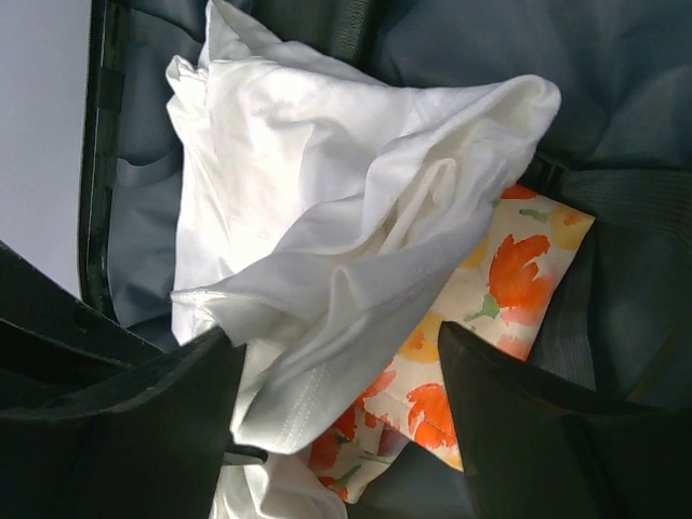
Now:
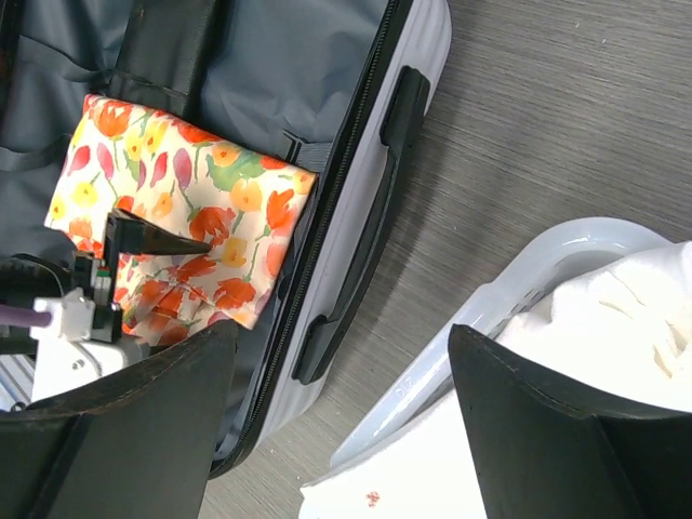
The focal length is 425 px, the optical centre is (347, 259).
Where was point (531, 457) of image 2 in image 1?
on the gripper
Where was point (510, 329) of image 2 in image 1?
out of view
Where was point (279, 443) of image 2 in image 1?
out of view
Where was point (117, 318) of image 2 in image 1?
moved
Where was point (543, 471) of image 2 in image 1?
on the gripper
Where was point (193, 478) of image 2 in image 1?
on the gripper
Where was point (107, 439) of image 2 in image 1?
on the gripper
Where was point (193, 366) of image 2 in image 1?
on the gripper
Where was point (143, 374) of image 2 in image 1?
on the gripper
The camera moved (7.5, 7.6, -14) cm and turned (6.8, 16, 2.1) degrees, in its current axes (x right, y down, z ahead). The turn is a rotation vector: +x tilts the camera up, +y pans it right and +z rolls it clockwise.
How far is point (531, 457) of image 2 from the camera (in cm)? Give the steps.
Match in image 1: it moves with the camera, so can't triangulate
Estimated depth ≈ 8.2 cm
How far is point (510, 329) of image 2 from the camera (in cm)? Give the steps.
Match in image 1: out of view, so can't triangulate
Estimated depth ≈ 21.3 cm
